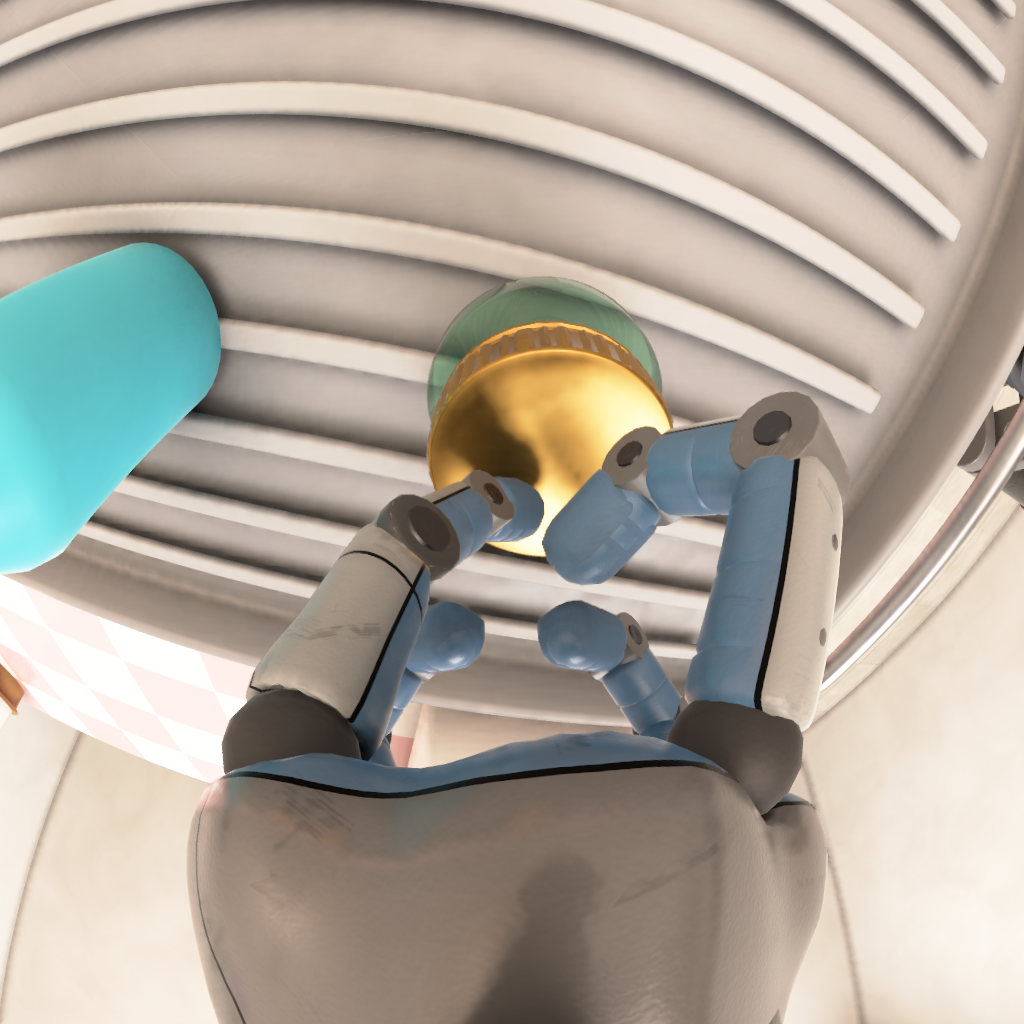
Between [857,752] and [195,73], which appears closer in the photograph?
[195,73]

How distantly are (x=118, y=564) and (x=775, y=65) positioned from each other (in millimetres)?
417

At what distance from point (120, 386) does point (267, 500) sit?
4.58 inches

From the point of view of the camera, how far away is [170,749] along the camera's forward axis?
46.0 centimetres

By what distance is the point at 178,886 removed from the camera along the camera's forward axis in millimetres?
1002

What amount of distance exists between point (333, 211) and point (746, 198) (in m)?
0.135

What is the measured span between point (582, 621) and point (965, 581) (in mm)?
2248

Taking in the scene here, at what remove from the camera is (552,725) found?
0.313 m

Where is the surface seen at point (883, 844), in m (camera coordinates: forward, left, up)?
(1.331, -1.620, -1.450)

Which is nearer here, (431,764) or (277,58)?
(277,58)

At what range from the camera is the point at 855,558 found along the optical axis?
0.671 feet

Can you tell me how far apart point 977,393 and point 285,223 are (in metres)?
0.279

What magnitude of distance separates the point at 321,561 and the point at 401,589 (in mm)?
193

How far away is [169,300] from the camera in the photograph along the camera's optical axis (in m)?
0.121

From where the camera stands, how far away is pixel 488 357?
111mm

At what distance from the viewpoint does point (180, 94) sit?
0.093 meters

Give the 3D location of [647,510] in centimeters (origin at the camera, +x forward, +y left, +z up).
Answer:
(8.2, -2.3, 0.0)

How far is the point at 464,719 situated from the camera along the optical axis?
0.301m

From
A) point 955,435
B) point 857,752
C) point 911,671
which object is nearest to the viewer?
point 955,435

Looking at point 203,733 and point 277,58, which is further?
point 203,733

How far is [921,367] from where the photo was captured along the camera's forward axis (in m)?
0.165

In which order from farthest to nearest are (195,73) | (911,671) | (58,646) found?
(911,671) > (58,646) > (195,73)

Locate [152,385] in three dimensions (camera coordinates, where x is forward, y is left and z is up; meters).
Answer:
(0.116, 0.109, 0.038)
